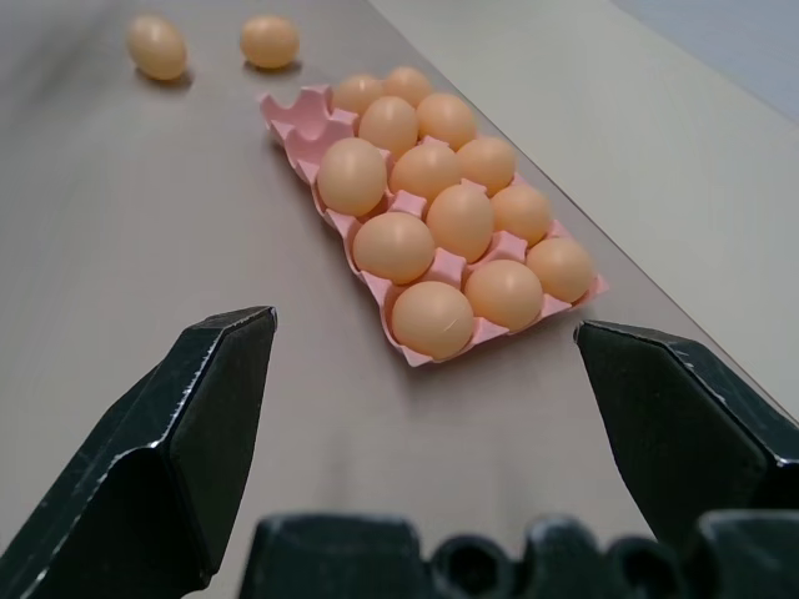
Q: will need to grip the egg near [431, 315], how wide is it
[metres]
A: Roughly 0.038 m
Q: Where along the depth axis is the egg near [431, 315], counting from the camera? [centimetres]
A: Roughly 22.8 cm
